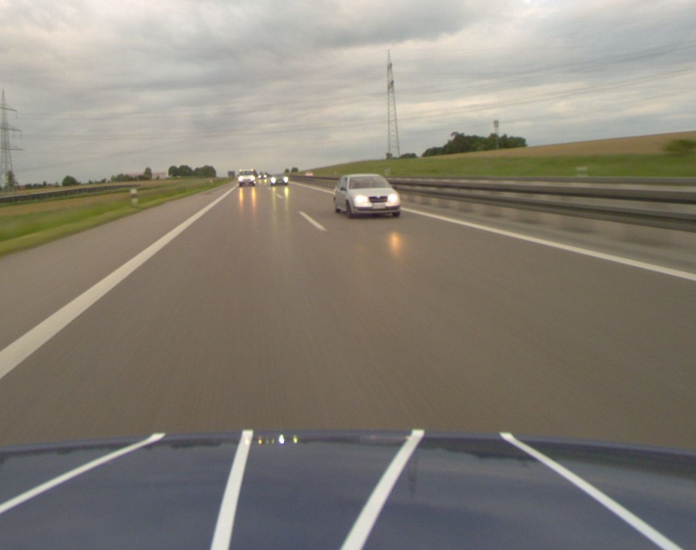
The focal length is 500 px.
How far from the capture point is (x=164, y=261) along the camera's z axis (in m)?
9.41

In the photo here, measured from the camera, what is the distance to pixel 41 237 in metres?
13.0

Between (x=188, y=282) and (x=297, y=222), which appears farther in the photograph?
(x=297, y=222)

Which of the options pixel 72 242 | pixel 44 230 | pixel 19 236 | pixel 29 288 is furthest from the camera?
pixel 44 230

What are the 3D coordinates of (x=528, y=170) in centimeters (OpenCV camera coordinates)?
(1646, -1011, 5097)

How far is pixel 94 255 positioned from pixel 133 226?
6.06 meters

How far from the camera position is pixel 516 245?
37.0 feet

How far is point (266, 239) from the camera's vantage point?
12.3 meters

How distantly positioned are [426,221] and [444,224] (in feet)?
2.97

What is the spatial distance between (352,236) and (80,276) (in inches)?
259

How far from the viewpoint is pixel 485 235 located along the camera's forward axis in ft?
41.5

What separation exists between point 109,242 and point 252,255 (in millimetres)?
4538

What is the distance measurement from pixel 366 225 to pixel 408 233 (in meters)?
2.27

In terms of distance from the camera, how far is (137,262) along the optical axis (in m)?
9.27

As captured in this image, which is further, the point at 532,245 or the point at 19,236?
the point at 19,236

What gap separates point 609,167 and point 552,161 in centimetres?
1416

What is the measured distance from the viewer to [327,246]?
11210 mm

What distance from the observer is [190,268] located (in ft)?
28.8

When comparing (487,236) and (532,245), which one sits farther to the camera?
(487,236)

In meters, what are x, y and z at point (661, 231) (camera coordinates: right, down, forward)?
(5.16, -0.85, 9.81)

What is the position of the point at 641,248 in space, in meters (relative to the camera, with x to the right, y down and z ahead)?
(5.26, -0.60, 10.67)

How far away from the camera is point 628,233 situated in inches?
496

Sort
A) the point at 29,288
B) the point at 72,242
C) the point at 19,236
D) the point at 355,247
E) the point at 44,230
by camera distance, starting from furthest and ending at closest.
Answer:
the point at 44,230
the point at 19,236
the point at 72,242
the point at 355,247
the point at 29,288
